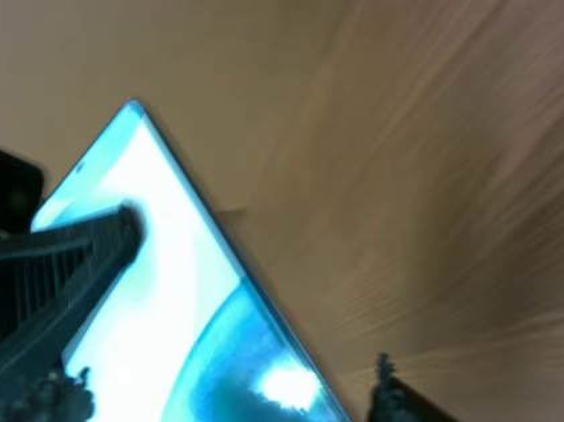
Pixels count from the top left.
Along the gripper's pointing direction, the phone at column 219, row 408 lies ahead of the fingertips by 0.7 cm.
